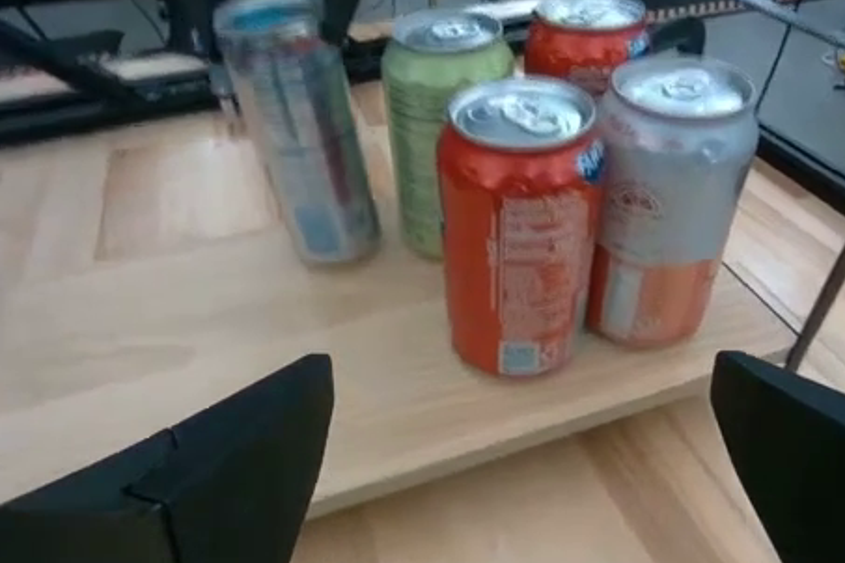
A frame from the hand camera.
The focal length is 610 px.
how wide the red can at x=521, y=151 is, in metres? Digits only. 0.060
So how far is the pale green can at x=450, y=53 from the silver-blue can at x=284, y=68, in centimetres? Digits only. 7.4
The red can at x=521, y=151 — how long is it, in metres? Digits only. 0.129
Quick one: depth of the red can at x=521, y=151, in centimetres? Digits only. 21.4
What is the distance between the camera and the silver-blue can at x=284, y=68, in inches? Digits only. 10.4
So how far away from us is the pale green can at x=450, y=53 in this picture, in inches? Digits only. 11.0
